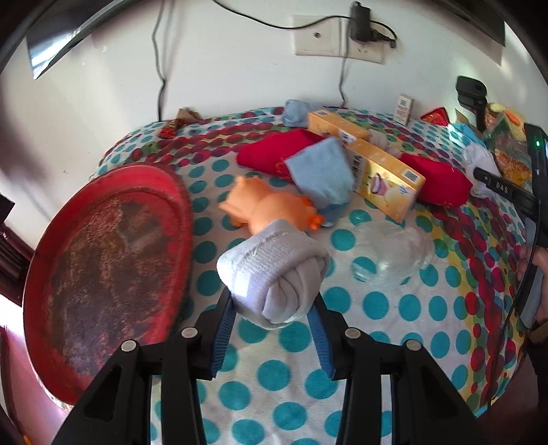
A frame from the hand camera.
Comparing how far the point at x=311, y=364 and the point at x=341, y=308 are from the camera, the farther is the point at x=341, y=308.
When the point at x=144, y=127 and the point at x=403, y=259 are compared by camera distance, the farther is the point at x=144, y=127.
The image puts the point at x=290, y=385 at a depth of 12.4 cm.
